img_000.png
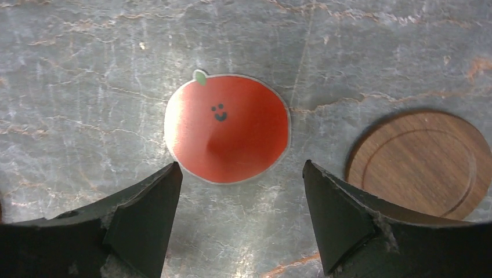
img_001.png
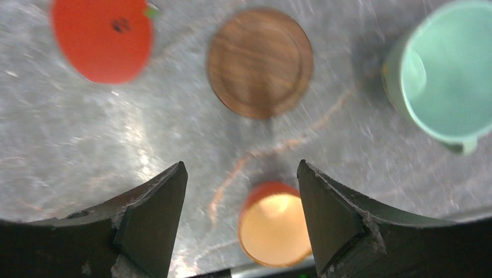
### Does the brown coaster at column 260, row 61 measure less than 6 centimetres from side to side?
no

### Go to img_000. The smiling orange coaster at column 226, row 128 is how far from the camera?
approx. 17.4 centimetres

